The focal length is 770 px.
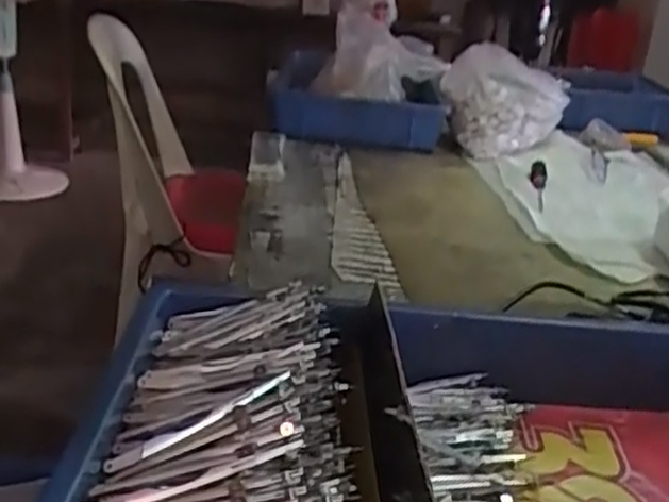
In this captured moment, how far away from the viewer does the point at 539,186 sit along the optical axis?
1088 mm

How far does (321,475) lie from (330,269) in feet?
1.433

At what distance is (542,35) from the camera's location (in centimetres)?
274.5

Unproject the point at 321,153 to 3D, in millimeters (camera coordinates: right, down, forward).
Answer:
(-19, -143, 1139)

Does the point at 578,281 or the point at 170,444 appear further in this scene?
the point at 578,281

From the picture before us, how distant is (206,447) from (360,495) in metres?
0.079

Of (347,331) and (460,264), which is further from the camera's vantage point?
(460,264)

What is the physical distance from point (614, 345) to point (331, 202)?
0.484 meters

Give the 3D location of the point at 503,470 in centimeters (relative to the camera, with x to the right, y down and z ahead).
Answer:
(10.8, 14.1, 49.0)

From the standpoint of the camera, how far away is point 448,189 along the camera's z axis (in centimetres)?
106.7

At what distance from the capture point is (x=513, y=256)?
864mm

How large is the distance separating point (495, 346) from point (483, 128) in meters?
0.726

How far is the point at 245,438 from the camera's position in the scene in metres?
0.376

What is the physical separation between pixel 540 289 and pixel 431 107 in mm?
558

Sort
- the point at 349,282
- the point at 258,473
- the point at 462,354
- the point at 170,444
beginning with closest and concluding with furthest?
the point at 258,473 < the point at 170,444 < the point at 462,354 < the point at 349,282

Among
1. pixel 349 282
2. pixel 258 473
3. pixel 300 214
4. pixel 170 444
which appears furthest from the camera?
pixel 300 214

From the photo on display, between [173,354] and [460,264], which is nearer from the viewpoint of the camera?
[173,354]

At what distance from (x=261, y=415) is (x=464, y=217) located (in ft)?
2.162

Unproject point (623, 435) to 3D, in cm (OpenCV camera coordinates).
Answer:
(21.1, 13.5, 55.6)

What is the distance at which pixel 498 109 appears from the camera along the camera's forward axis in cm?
120.2

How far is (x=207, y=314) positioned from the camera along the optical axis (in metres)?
0.528

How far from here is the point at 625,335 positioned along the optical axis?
55.5 cm

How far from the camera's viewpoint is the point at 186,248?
1.392m
